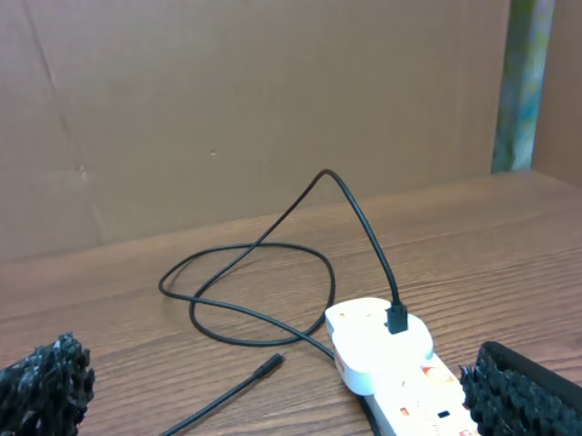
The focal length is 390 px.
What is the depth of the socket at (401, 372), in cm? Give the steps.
Physical size ≈ 6.2 cm
Edges: (360, 398), (435, 353)
Size in pixels = √((435 − 360)² + (398 − 353)²) = 87 px
Distance = focal length × physical size / size in pixels = 390 × 6.2 / 87 = 27.8 cm
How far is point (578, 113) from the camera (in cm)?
57.1
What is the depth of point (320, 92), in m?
0.58
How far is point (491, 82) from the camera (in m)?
0.62
